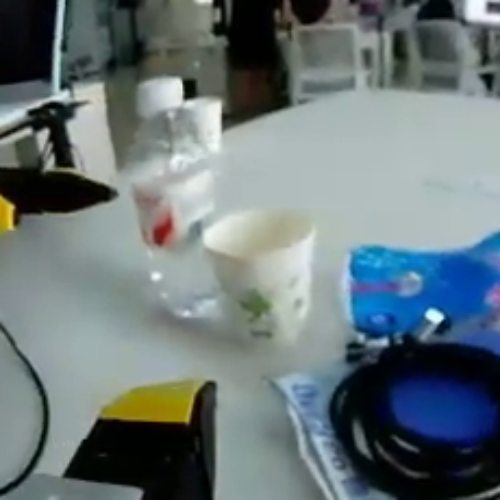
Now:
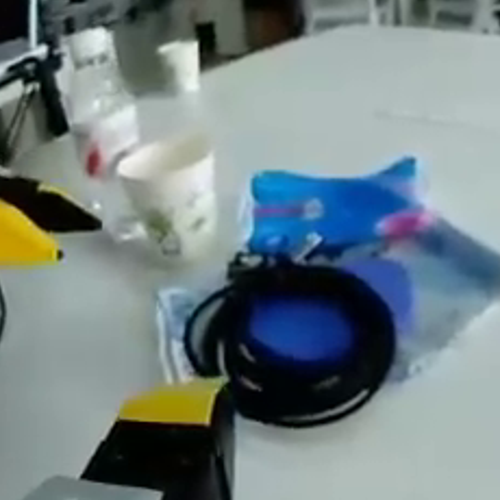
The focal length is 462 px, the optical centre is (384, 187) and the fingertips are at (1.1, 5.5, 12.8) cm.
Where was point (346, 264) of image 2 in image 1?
[468, 339]
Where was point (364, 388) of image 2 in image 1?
out of view
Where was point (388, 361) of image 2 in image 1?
out of view
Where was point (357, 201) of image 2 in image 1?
[456, 273]
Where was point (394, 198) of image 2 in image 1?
[488, 270]
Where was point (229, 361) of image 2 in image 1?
[381, 453]
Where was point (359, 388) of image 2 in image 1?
out of view
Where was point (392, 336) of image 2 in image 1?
out of view
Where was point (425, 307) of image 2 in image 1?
out of view
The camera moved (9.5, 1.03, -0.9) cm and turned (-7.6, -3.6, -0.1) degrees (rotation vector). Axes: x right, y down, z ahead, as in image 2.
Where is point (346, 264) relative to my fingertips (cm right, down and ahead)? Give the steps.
In image 1: (468, 339)
Lens distortion: small
Corrected for the turn = (468, 339) rotated by (7.6, 3.6, 0.1) degrees = (495, 275)
Parallax in x = 495 - 346 = 149 px
Pixels from centre = 495 - 384 = 111 px
Depth = (focal length * move right - pixels from centre * move ahead) / parallax = (462 * 9.5 - 111 * (-0.9)) / 149 = (4389 - (-99.9)) / 149 = 4488.9 / 149 = 30.1 cm
Right of the camera = (x - centre x) * depth / focal length = (346 - 384) * 30.1 / 462 = -2.5 cm
Down from the camera = (y - centre y) * depth / focal length = (264 - 187) * 30.1 / 462 = 5.0 cm
Offset = (right, down, depth) - fingertips = (-2.5, 5.0, 30.1) - (1.1, 5.5, 12.8) = (-3.6, -0.5, 17.3) cm
Between the fingers? no
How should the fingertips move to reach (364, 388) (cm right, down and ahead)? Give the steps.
In image 1: out of view, so can't triangulate
Depth: about 21.0 cm
Right of the camera: about -1.0 cm
Down from the camera: about 9.8 cm
Offset = (right, down, depth) - fingertips = (-1.0, 9.8, 21.0) - (1.1, 5.5, 12.8) = (-2.1, 4.3, 8.2) cm
Between the fingers? no
